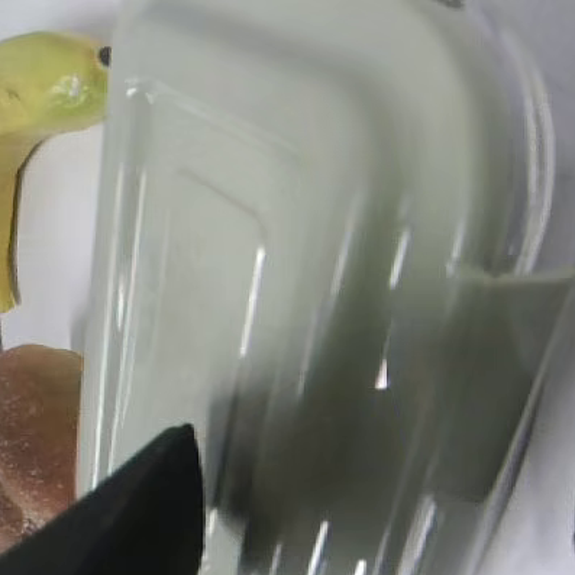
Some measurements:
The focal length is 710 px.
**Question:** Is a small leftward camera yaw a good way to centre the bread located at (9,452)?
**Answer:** Yes.

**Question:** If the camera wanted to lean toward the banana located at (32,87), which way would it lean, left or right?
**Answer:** Left.

